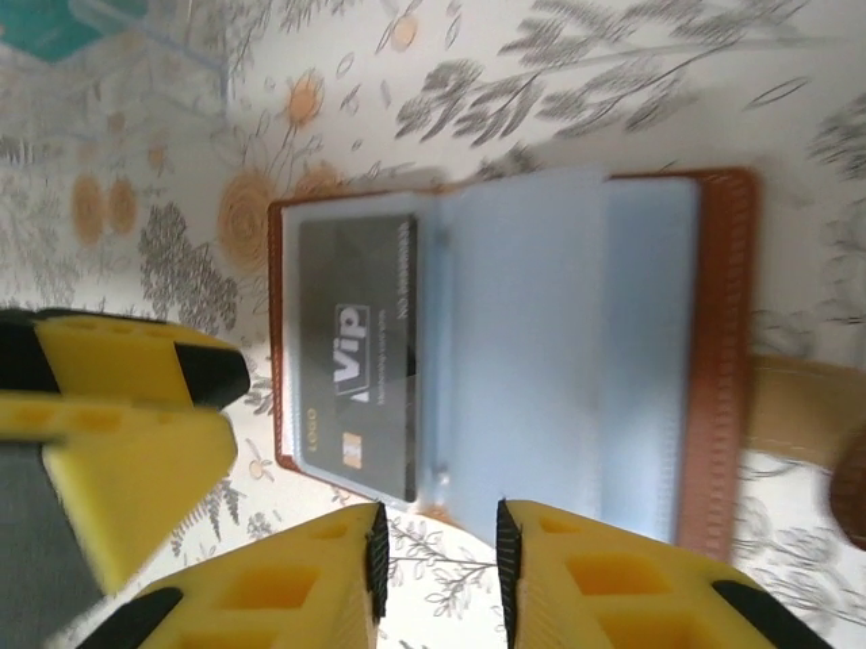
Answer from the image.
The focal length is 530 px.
shift to point the fingers at the grey credit card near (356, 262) - 1.0 in to the left, then 0.7 in up
the grey credit card depth along approach from fingertips - 3.6 in
